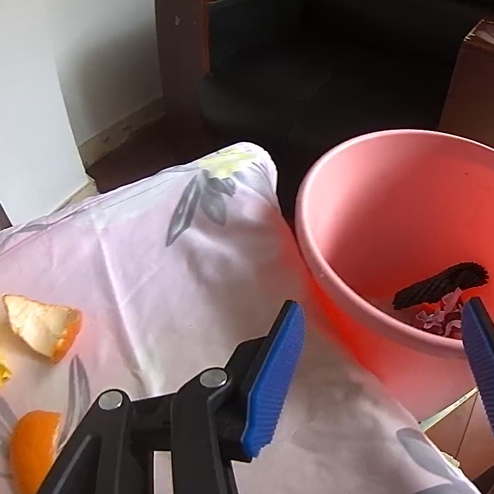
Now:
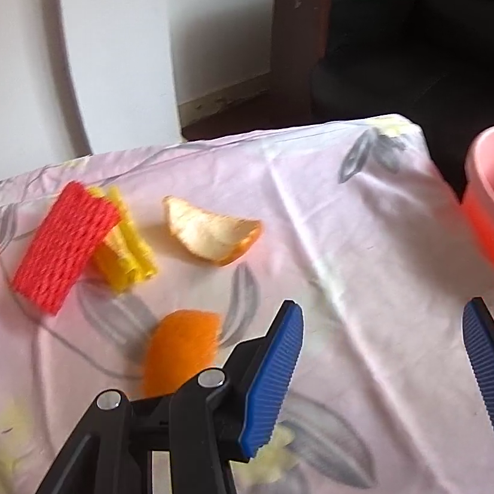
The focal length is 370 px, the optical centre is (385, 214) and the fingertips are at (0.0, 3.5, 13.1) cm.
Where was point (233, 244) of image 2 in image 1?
[63, 338]
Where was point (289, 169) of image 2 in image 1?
[117, 238]
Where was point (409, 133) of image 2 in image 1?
[244, 169]
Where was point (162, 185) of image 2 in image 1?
[12, 274]
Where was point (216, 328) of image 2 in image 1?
[55, 430]
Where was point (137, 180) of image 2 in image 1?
out of view
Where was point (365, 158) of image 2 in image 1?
[193, 211]
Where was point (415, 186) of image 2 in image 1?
[242, 239]
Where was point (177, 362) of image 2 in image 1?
[25, 467]
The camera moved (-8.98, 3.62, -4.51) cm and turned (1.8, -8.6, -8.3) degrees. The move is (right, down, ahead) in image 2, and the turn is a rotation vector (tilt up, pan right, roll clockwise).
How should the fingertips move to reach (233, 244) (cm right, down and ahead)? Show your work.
In image 1: (63, 338)
Lens distortion: too large to triangulate
Estimated depth ≈ 23.1 cm
Right of the camera ≈ -10.1 cm
Down from the camera ≈ 2.0 cm
Offset = (right, down, depth) − fingertips = (-10.1, 2.0, 23.1) − (0.0, 3.5, 13.1) = (-10.1, -1.5, 10.0) cm
Between the fingers? no
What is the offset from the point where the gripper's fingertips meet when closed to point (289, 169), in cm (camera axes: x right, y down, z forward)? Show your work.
In image 1: (117, 238)
Lens distortion: too large to triangulate
Estimated depth ≈ 30.1 cm
Right of the camera ≈ -8.1 cm
Down from the camera ≈ -3.8 cm
Offset = (right, down, depth) − fingertips = (-8.1, -3.8, 30.1) − (0.0, 3.5, 13.1) = (-8.1, -7.3, 17.0) cm
Between the fingers? no
